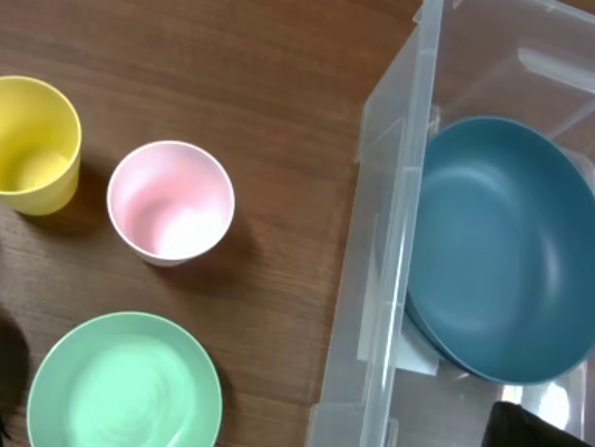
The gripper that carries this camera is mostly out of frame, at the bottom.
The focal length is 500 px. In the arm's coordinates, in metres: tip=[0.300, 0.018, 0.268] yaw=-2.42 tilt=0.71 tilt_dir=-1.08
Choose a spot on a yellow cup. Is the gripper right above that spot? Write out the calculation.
Yellow cup: pixel (14, 122)
Where the gripper would land: (169, 381)
Offset right in the picture ≈ -0.114 m
Offset up in the picture ≈ 0.170 m
Picture right, in the arm's axes = (cos(yaw), sin(yaw)) = (cos(-2.42), sin(-2.42)) = (-0.751, -0.661)
Picture up, in the arm's axes = (-sin(yaw), cos(yaw)) = (0.661, -0.751)
Move = offset right × picture right + offset up × picture up = -0.114 × (-0.751, -0.661) + 0.170 × (0.661, -0.751) = (0.198, -0.052) m
New position = tip + move = (0.300, 0.018) + (0.198, -0.052) = (0.498, -0.034) m
Distance to move = √(0.198² + (-0.052)²) = 0.205 m
Lined up (within 0.02 m)? 0.205 ≥ 0.02, so no
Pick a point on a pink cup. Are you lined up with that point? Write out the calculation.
Pink cup: pixel (172, 198)
Where the gripper would land: (169, 381)
Offset right in the picture ≈ -0.005 m
Offset up in the picture ≈ 0.135 m
Picture right, in the arm's axes = (cos(yaw), sin(yaw)) = (cos(-2.42), sin(-2.42)) = (-0.751, -0.661)
Picture up, in the arm's axes = (-sin(yaw), cos(yaw)) = (0.661, -0.751)
Move = offset right × picture right + offset up × picture up = -0.005 × (-0.751, -0.661) + 0.135 × (0.661, -0.751) = (0.093, -0.098) m
New position = tip + move = (0.300, 0.018) + (0.093, -0.098) = (0.393, -0.080) m
Distance to move = √(0.093² + (-0.098)²) = 0.135 m
Lined up (within 0.02 m)? 0.135 ≥ 0.02, so no
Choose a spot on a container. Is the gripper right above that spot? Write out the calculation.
Container: pixel (509, 54)
Where the gripper would land: (169, 381)
Offset right in the picture ≈ 0.239 m
Offset up in the picture ≈ 0.244 m
Picture right, in the arm's axes = (cos(yaw), sin(yaw)) = (cos(-2.42), sin(-2.42)) = (-0.751, -0.661)
Picture up, in the arm's axes = (-sin(yaw), cos(yaw)) = (0.661, -0.751)
Move = offset right × picture right + offset up × picture up = 0.239 × (-0.751, -0.661) + 0.244 × (0.661, -0.751) = (-0.018, -0.341) m
New position = tip + move = (0.300, 0.018) + (-0.018, -0.341) = (0.282, -0.323) m
Distance to move = √((-0.018)² + (-0.341)²) = 0.341 m
Lined up (within 0.02 m)? 0.341 ≥ 0.02, so no
